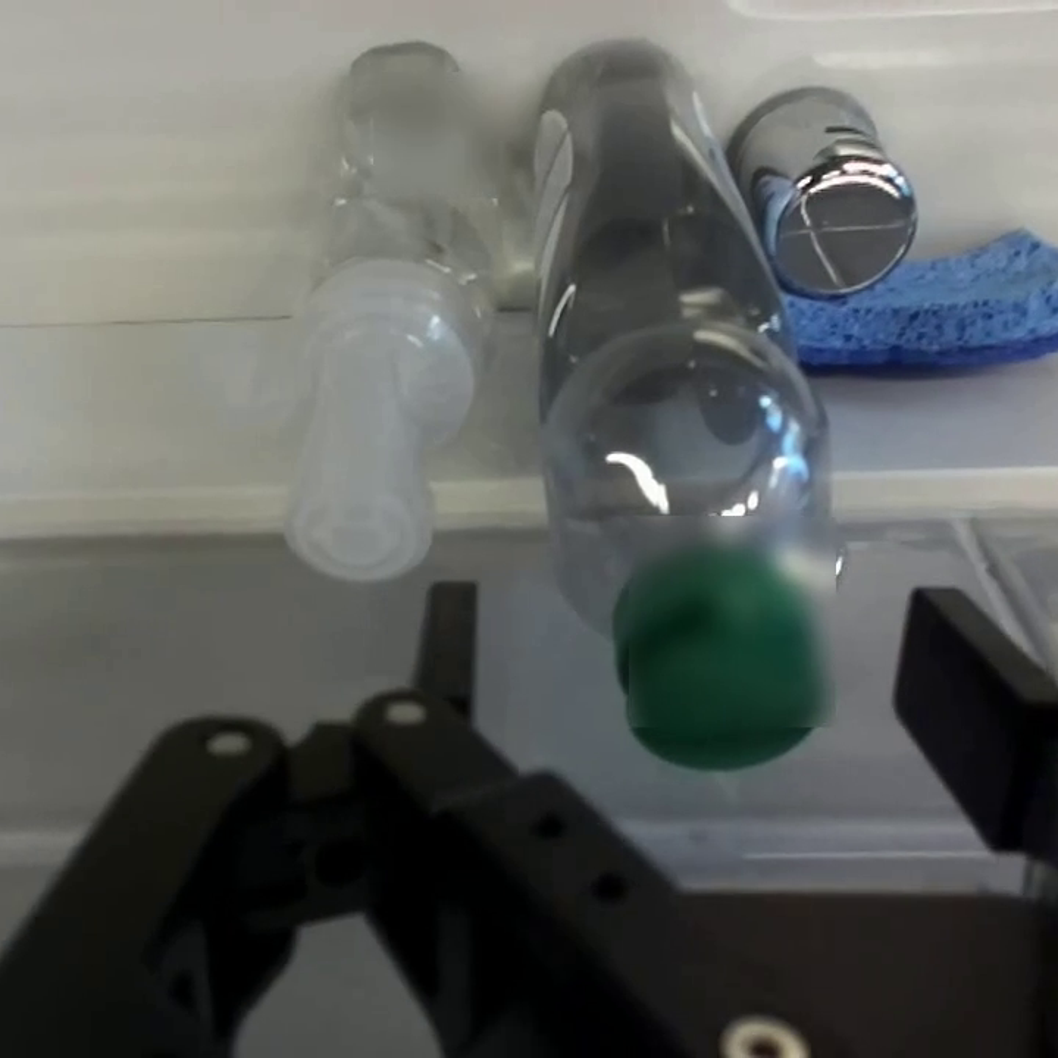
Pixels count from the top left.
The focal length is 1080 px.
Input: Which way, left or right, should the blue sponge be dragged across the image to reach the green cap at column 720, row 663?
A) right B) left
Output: B
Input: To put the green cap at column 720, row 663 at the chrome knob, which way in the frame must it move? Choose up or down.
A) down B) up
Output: B
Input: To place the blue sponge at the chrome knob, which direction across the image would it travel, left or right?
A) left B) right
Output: A
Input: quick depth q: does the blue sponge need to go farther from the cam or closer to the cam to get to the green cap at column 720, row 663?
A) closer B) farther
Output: A
